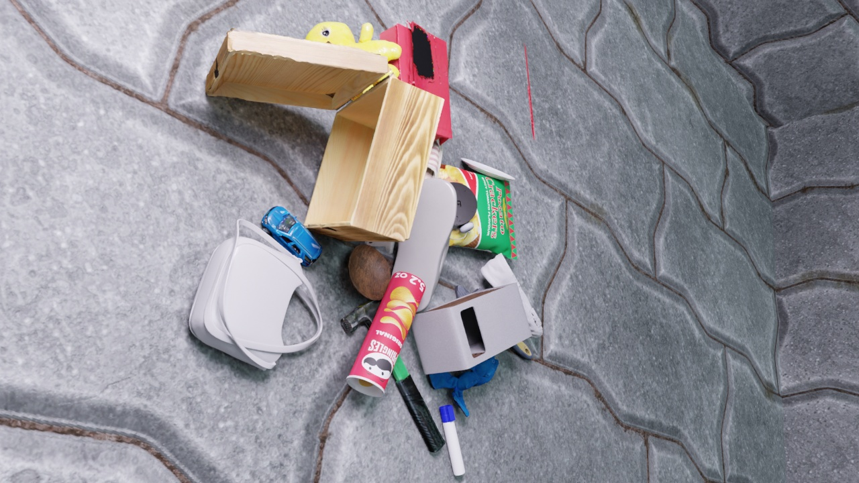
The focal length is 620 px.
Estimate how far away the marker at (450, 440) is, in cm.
121.7
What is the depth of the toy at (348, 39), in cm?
116.0
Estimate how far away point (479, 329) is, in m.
1.17
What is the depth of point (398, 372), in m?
1.15
